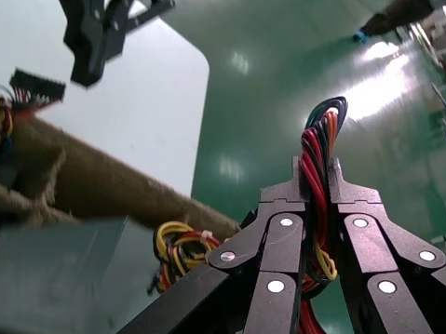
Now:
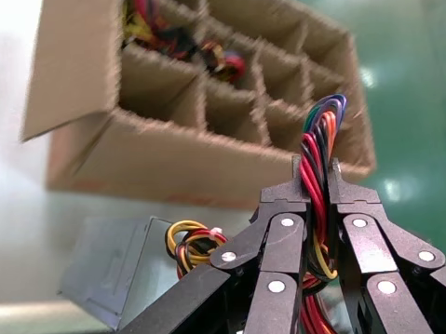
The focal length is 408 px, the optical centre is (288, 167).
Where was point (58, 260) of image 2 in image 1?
out of view
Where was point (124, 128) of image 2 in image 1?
out of view
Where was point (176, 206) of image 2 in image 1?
out of view
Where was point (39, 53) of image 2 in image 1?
out of view
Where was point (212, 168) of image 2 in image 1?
out of view
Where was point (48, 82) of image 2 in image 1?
out of view
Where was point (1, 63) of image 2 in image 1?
out of view
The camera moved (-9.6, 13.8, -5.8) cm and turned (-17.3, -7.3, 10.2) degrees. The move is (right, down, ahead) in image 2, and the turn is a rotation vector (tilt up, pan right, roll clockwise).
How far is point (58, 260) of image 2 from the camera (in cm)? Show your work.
Match in image 1: out of view, so can't triangulate
Estimated depth ≈ 54.5 cm
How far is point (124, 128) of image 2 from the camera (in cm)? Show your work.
Match in image 1: out of view, so can't triangulate
Estimated depth ≈ 38.3 cm
